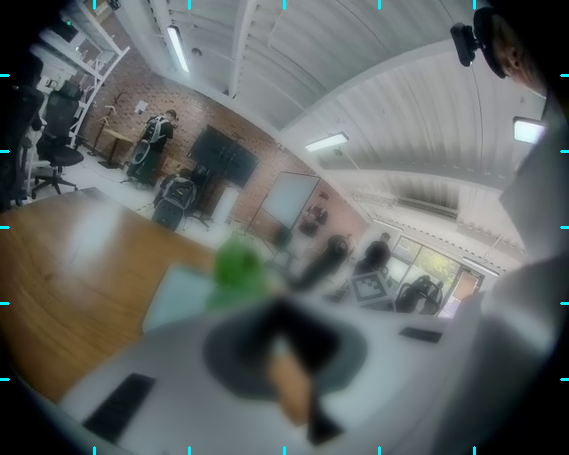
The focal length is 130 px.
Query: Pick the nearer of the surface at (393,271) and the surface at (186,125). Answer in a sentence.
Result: The surface at (186,125) is closer.
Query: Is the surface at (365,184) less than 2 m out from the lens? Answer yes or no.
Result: no
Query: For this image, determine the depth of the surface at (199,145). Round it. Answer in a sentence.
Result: It's roughly 2.0 m from the lens.
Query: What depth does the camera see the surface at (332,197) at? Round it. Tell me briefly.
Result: 4.4 m or so.
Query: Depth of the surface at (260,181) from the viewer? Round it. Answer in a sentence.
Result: It's roughly 3.4 m from the lens.
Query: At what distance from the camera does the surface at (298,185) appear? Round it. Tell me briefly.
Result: Around 2.2 m.
